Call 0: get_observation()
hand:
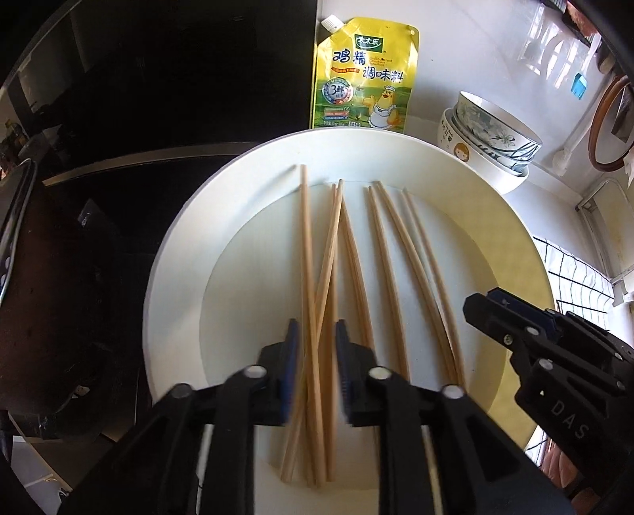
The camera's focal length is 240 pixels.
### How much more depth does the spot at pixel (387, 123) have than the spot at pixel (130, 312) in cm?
The spot at pixel (387, 123) sits 10.3 cm further back.

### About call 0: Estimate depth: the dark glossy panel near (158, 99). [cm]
19.0 cm or so.

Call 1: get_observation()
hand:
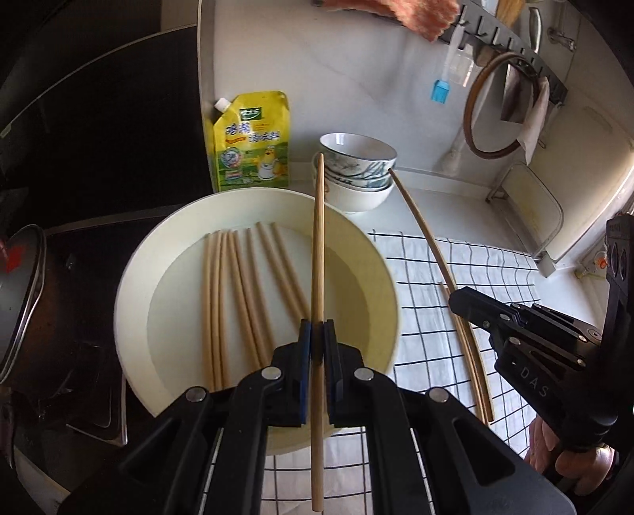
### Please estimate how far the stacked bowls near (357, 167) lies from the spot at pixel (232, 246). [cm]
I get 19.2 cm.

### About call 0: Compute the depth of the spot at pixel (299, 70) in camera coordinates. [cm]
The camera is 17.9 cm from the spot at pixel (299, 70).

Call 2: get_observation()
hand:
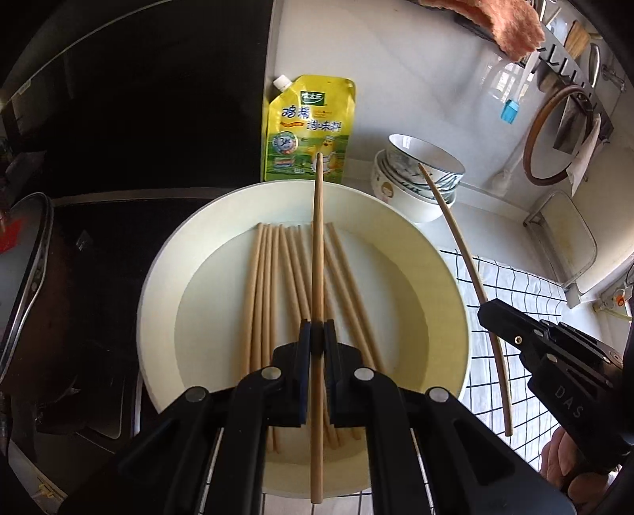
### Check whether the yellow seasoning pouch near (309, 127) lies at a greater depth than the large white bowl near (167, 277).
yes

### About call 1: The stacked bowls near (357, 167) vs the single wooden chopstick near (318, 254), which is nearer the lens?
Pretty sure it's the single wooden chopstick.

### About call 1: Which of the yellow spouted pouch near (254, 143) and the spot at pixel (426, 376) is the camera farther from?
It would be the yellow spouted pouch near (254, 143).

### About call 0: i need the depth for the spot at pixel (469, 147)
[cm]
Estimated at 20.0 cm.

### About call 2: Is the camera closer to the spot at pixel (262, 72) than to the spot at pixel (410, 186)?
yes

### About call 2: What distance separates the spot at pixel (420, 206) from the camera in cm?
Looks like 29.8 cm.

